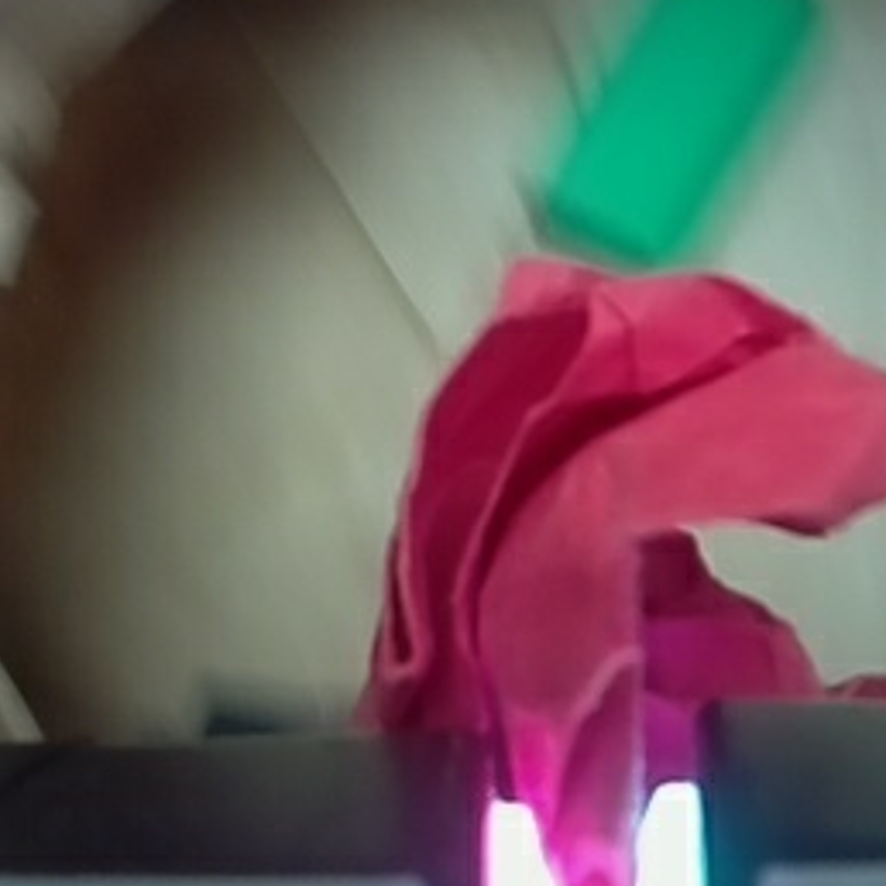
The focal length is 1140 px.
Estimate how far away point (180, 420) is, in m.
0.210
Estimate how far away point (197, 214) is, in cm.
21.5
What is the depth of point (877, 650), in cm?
19.8
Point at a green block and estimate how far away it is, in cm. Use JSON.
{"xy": [678, 111], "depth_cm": 20.6}
